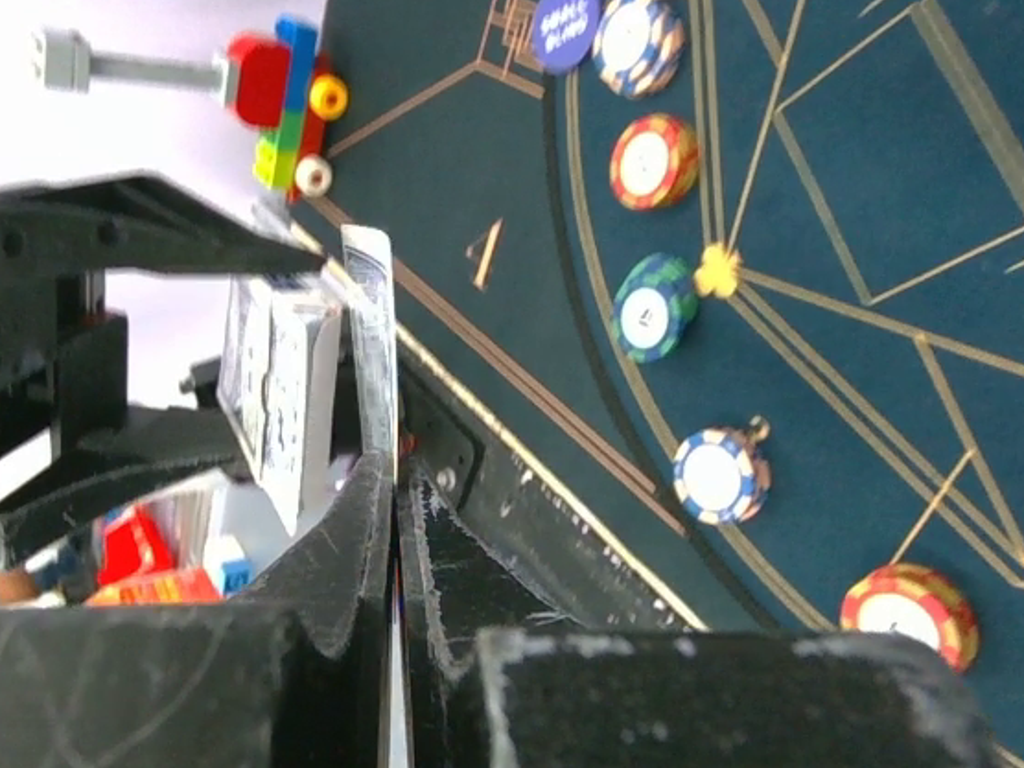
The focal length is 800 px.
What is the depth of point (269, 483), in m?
0.262
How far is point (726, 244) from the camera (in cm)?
35.2
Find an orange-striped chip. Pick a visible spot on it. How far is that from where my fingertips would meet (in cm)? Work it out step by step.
Where the fingertips would meet: pixel (392, 515), depth ≈ 14.8 cm
Orange-striped chip: pixel (656, 146), depth ≈ 36.2 cm
Ahead = object depth - fingertip depth = 36.2 - 14.8 = 21.4 cm
Right of the fingertips ≈ 11.7 cm
Down from the fingertips ≈ -12.9 cm
Straight-line distance = √(ahead² + right² + down²) = √(21.4² + 11.7² + (-12.9)²) = 27.6 cm
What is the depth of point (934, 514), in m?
0.289
